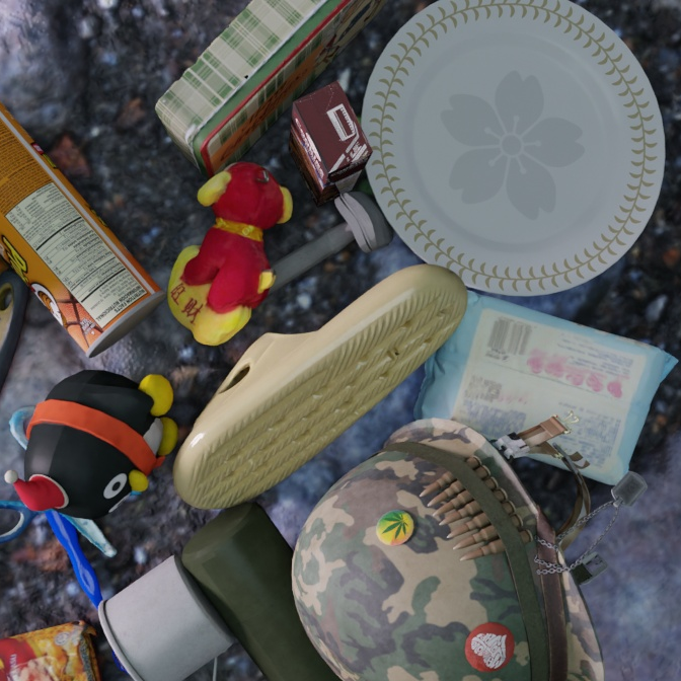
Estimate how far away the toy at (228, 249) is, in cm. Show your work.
Opposite edges: (260, 165), (200, 343)
True size ≈ 13.7 cm
Apparent size = √((260 - 200)² + (343 - 165)²) = 188 px
Focal length ≈ 930 px
Depth = focal length × true size / apparent size = 930 × 13.7 / 188 = 67.8 cm
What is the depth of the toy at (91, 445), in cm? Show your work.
Opposite edges: (24, 443), (177, 442)
True size ≈ 11.0 cm
Apparent size = √((177 - 24)² + (443 - 442)²) = 153 px
Depth = focal length × true size / apparent size = 930 × 11.0 / 153 = 66.9 cm
